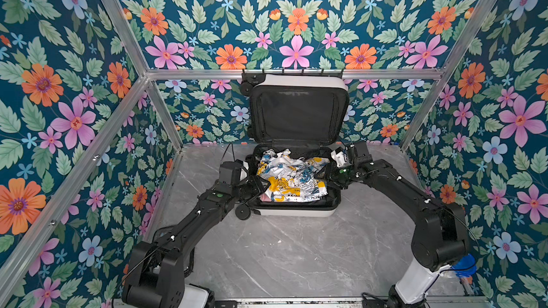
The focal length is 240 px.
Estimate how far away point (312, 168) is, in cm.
100.1
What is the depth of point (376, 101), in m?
1.071
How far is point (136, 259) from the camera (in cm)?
43.2
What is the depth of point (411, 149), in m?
1.204
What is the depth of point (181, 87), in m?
1.005
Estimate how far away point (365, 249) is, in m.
0.885
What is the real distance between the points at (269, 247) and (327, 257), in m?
0.219
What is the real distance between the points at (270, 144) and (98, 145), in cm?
61.8
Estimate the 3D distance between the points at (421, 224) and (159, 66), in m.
1.028
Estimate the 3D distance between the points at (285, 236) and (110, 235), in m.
0.609
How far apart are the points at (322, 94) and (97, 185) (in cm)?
81.2
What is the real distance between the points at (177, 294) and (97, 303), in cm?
49.6
